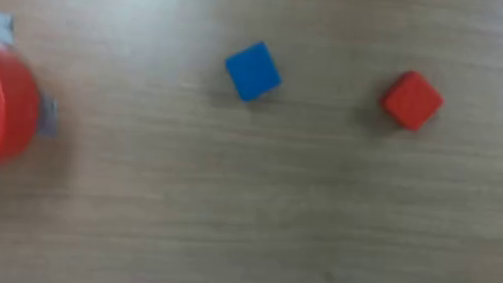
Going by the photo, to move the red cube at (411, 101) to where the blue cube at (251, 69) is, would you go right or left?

Left.

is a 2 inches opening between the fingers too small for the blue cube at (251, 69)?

No.

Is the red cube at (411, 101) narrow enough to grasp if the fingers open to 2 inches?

Yes.

